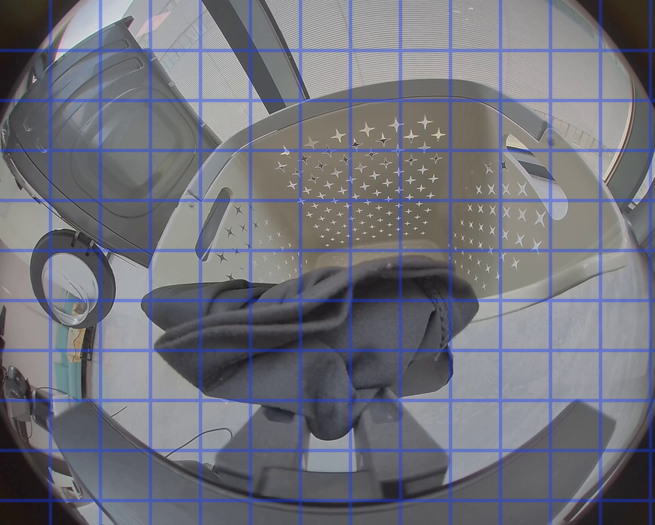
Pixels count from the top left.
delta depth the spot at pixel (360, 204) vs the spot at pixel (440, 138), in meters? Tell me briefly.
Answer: The gap is 0.120 m.
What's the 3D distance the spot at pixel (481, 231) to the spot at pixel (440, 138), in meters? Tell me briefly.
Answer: Straight line: 0.140 m.
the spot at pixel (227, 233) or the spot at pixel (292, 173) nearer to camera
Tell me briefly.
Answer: Should be the spot at pixel (227, 233).
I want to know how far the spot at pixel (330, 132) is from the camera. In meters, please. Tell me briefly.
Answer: Looks like 0.198 m.
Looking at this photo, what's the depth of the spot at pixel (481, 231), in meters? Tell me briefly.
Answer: Roughly 0.203 m from the viewpoint.
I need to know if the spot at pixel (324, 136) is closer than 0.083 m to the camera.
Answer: no
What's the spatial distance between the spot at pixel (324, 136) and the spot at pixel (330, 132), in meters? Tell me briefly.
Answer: Approximately 0.010 m.
